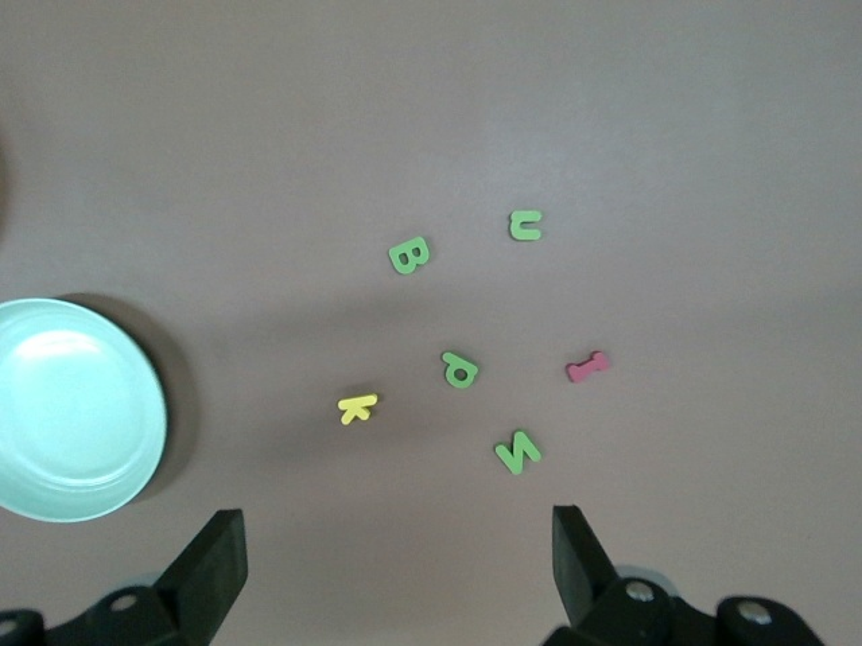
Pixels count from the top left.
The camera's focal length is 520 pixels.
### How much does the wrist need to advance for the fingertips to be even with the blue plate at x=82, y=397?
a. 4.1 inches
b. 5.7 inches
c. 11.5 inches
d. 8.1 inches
c

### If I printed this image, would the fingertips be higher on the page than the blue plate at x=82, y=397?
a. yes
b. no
b

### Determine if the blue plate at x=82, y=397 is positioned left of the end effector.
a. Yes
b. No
a

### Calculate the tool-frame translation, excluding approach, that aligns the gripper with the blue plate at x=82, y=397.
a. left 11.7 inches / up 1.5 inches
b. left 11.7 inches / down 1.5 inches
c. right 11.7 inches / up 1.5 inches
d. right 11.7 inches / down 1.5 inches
b

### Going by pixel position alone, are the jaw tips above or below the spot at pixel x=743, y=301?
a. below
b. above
a

